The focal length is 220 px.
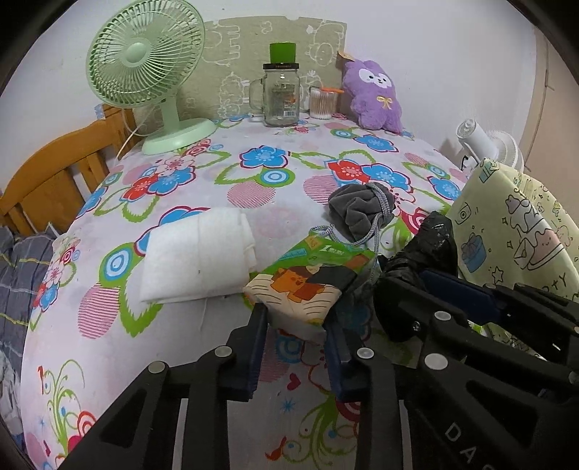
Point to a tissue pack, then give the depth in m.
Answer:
(307,278), 0.117 m

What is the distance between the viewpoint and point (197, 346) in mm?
127

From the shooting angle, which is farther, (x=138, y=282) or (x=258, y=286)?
(x=138, y=282)

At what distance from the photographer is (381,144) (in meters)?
0.364

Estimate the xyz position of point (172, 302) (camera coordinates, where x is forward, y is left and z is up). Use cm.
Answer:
(14.7, 9.0, -3.7)

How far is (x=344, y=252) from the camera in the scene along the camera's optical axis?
133mm

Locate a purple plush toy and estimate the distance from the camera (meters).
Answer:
[374,96], 0.386 meters

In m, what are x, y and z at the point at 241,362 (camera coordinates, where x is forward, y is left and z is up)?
(0.073, 0.019, -0.040)

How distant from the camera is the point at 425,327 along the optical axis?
0.074 m

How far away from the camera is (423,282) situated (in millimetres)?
114

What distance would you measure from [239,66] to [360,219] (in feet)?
1.660

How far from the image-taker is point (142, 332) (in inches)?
5.09

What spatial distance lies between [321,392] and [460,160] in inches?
40.30

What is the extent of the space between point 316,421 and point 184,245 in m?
0.149

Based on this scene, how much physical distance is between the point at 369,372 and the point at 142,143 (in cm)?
62.0

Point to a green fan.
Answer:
(148, 72)

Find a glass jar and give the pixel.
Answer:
[280,96]

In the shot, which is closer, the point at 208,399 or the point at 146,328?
the point at 208,399

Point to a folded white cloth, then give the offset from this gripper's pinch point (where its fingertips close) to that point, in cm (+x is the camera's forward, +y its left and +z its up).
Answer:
[197, 262], offset (1.7, 6.6, 2.8)

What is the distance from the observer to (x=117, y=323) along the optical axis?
0.429 feet

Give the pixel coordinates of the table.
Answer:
(108, 344)

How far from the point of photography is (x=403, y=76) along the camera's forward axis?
43.9 centimetres

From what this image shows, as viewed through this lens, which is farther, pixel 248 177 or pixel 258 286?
pixel 248 177
